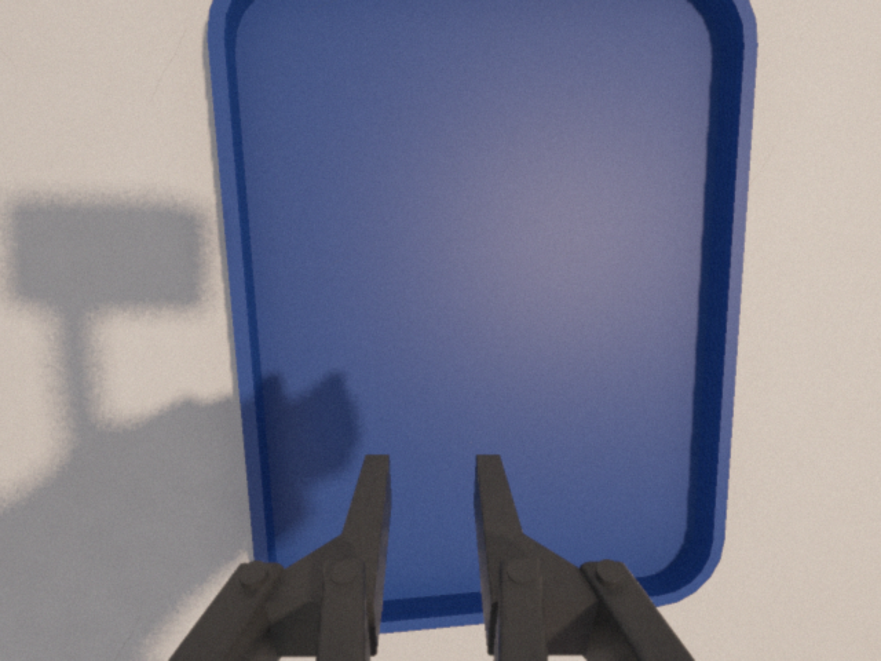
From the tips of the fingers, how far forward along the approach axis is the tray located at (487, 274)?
11.3 centimetres.
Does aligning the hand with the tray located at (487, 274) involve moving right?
Yes.
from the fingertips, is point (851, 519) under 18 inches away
Yes.
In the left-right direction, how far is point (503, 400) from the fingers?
Right: 3.0 centimetres.
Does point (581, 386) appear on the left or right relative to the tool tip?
Right.
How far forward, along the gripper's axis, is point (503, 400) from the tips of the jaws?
9.7 centimetres.
